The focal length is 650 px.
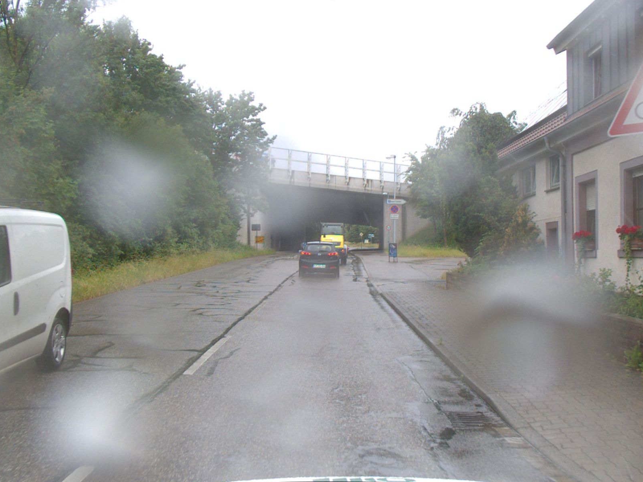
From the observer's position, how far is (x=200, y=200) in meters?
42.3

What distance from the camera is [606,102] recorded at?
18.3 ft

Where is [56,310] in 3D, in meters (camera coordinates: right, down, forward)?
(-2.92, 0.73, 7.20)

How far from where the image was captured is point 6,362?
6.10 m

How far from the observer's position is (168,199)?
31.3m

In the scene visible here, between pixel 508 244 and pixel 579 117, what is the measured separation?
11196 millimetres

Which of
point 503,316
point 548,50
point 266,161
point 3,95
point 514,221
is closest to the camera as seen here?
point 548,50

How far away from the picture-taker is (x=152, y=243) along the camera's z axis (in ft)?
110

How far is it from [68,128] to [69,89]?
302 centimetres

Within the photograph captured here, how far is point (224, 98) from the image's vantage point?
60.0 metres

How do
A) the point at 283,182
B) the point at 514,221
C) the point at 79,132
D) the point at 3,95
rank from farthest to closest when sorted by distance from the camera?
the point at 283,182 > the point at 79,132 > the point at 3,95 > the point at 514,221

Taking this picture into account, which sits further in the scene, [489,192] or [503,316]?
[489,192]

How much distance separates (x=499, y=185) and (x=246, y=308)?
8.86 meters

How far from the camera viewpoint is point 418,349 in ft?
30.8

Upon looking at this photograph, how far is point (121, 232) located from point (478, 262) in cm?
1502

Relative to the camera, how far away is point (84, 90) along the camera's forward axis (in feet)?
71.4

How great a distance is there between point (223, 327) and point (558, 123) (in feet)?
22.9

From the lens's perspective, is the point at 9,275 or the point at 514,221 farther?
the point at 514,221

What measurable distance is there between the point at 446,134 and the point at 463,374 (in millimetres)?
20230

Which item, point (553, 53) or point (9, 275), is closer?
point (553, 53)

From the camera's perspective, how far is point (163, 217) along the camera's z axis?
31.5m

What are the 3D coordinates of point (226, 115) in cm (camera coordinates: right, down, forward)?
(-883, -1111, 6003)

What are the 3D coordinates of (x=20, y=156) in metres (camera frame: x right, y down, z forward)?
(-7.78, -2.08, 16.86)
